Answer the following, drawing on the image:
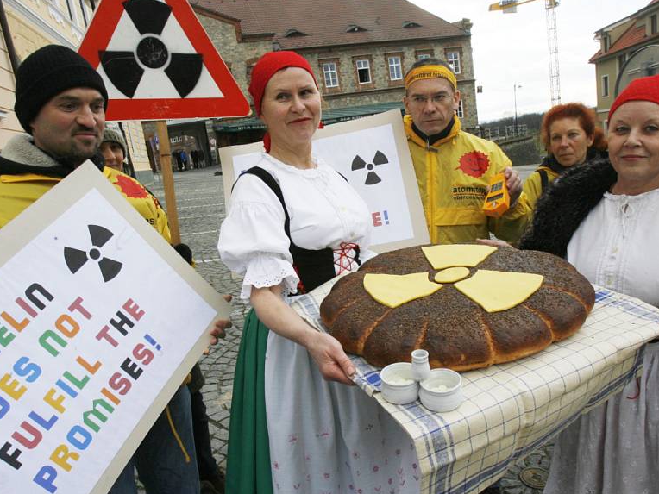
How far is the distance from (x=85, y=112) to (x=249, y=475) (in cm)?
135

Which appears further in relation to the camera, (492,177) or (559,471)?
(492,177)

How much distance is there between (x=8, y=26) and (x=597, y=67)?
3588 cm

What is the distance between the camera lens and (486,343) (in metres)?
0.98

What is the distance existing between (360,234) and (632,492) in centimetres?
131

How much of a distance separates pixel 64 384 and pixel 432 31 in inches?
1436

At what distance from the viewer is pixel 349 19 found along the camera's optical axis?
1284 inches

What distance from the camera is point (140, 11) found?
59.6 inches

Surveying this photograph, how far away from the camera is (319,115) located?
1539 mm

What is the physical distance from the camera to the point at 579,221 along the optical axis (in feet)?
5.08

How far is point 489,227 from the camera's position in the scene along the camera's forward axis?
2.18 meters

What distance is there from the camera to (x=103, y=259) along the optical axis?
121cm

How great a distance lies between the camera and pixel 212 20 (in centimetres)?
2837

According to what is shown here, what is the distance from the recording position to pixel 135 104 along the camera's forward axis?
155 centimetres

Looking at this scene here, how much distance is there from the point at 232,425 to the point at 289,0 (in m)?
38.8

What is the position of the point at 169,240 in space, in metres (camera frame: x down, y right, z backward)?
(-0.03, -0.73, -1.88)

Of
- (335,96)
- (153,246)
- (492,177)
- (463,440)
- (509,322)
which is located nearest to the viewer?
(463,440)

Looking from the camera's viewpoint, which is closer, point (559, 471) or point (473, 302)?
point (473, 302)

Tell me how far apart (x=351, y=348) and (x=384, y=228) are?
1.02 metres

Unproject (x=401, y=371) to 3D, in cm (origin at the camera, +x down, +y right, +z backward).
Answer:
(28, 16, -93)

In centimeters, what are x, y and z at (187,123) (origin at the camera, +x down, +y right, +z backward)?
(-992, -1141, -3317)

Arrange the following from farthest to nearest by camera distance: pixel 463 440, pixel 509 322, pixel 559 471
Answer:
pixel 559 471 > pixel 509 322 > pixel 463 440

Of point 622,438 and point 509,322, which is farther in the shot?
point 622,438
